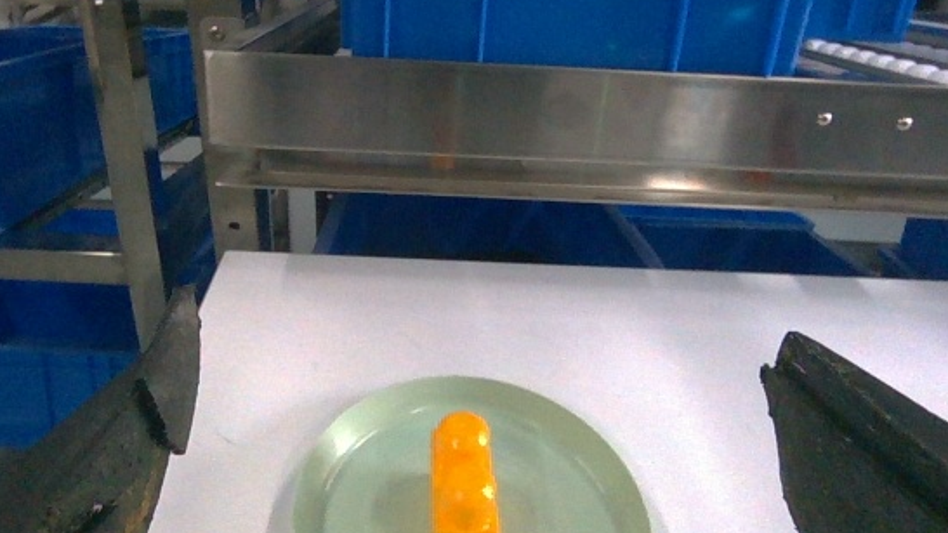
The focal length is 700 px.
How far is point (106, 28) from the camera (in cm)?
58.0
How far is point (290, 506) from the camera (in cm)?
37.1
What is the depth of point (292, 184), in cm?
53.6
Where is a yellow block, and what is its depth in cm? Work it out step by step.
Pixel: (464, 497)
Endpoints: (431, 495), (497, 495)
Size in pixels = 497 − 431 = 66 px
Physical size ≈ 3.1 cm
Distance = focal length × physical size ÷ size in pixels = 700 × 3.1 ÷ 66 = 32.9 cm
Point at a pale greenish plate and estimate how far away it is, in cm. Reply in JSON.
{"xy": [349, 511], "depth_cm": 36.8}
